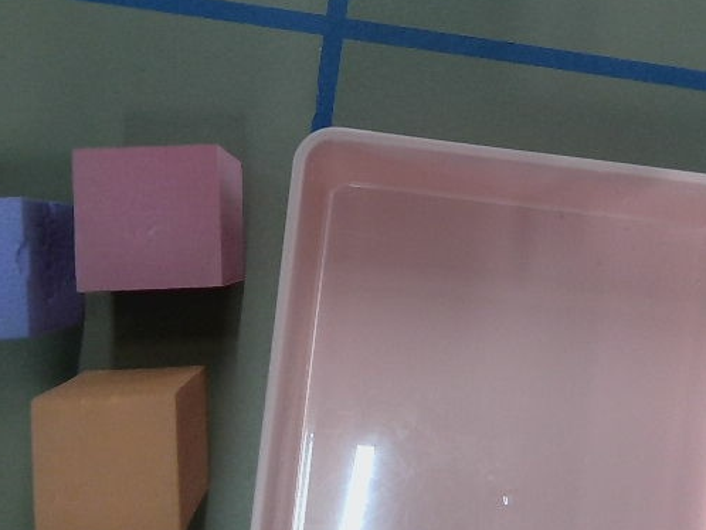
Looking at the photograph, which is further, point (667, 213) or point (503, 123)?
point (503, 123)

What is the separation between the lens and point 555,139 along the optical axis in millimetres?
340

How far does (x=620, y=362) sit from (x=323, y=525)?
178mm

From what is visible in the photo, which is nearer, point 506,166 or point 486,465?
point 506,166

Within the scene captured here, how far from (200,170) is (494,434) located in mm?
200

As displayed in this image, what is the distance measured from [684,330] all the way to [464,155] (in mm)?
187

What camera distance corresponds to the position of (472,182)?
0.299 meters

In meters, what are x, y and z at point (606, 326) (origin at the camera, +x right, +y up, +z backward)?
(0.135, -0.033, -0.343)

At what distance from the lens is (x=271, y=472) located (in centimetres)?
24.4

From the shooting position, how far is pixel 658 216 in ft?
1.076

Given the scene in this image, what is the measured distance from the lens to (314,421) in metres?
0.342

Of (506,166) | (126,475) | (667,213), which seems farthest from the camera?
(667,213)

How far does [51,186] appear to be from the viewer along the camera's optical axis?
1.100 feet

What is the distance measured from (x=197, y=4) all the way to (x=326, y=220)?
12.7 cm

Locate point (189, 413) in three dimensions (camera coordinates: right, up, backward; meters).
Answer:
(-0.074, -0.067, -0.303)

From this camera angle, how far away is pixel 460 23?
0.336 m

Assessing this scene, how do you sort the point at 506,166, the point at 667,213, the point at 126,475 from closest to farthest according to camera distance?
the point at 506,166, the point at 126,475, the point at 667,213

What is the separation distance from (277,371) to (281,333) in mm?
13

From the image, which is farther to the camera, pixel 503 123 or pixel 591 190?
pixel 503 123

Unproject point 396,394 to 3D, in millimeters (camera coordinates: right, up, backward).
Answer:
(23, -68, -342)

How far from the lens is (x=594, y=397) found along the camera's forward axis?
344mm

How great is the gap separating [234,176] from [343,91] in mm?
74

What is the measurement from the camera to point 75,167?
0.276m
